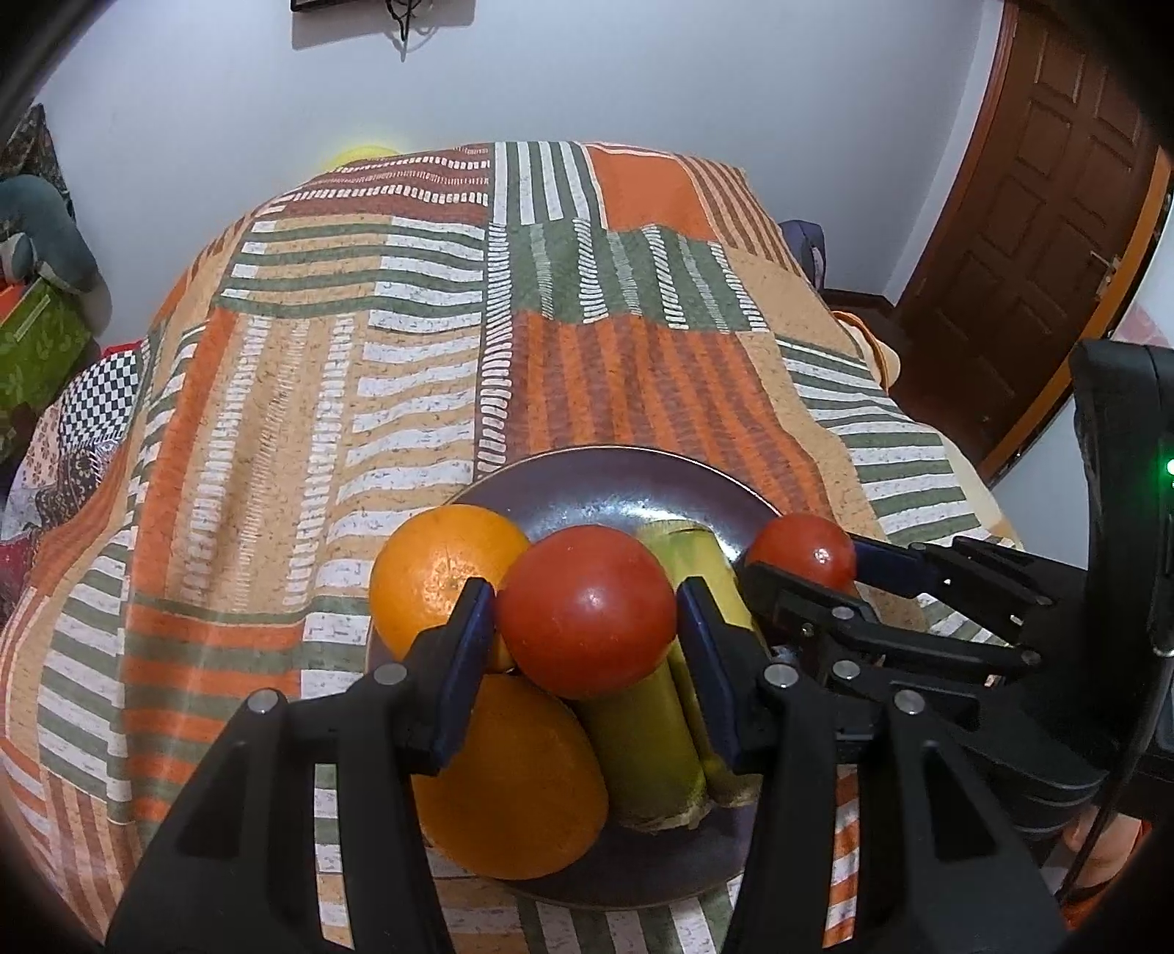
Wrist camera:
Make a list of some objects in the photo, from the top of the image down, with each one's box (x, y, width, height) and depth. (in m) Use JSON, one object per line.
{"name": "dark blue bag", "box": [779, 219, 46, 74], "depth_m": 1.091}
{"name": "dark brown plate", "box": [453, 446, 324, 463], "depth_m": 0.200}
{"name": "orange fruit", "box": [369, 504, 161, 167], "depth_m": 0.132}
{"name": "green banana", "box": [637, 520, 124, 288], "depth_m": 0.165}
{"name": "orange fruit", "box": [412, 674, 196, 206], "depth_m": 0.091}

